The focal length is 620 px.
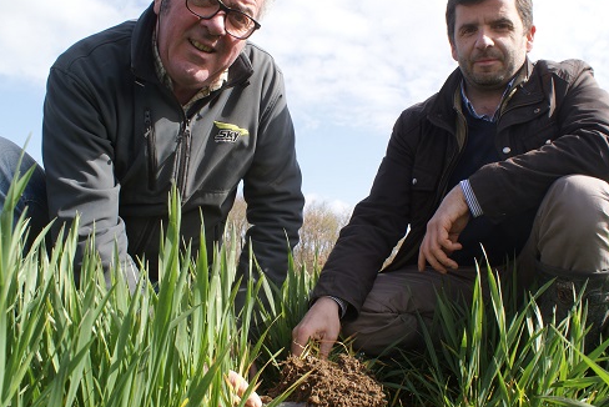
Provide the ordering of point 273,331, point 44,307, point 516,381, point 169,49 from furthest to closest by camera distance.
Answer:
1. point 169,49
2. point 273,331
3. point 516,381
4. point 44,307

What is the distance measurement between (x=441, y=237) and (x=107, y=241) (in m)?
1.28

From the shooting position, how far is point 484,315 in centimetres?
200

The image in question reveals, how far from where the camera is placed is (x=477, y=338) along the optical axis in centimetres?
170

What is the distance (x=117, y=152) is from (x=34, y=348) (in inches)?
71.6

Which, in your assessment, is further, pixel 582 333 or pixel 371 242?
pixel 371 242

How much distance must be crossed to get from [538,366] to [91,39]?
227cm

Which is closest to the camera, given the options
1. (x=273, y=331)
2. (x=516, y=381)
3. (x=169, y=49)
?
(x=516, y=381)

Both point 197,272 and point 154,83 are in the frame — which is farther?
point 154,83

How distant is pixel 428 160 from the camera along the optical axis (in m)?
2.92

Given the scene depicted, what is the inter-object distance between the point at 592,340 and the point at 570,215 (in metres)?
0.44

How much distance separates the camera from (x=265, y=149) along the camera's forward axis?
10.0ft

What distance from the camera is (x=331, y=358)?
2059mm

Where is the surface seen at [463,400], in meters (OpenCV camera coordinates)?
(0.42, 0.52, 1.66)

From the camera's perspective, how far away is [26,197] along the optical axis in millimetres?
2609

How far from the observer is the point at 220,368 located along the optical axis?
133 cm

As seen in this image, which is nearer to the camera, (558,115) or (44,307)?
(44,307)

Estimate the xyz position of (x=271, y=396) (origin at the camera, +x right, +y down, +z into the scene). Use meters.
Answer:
(-0.09, 0.53, 1.71)

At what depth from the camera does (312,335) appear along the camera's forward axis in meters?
2.13

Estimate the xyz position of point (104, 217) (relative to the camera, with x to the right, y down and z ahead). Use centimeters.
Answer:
(-81, 6, 249)

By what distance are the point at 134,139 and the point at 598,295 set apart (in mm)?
1946

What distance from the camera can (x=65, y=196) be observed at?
2.45 metres

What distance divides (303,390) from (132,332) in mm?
595
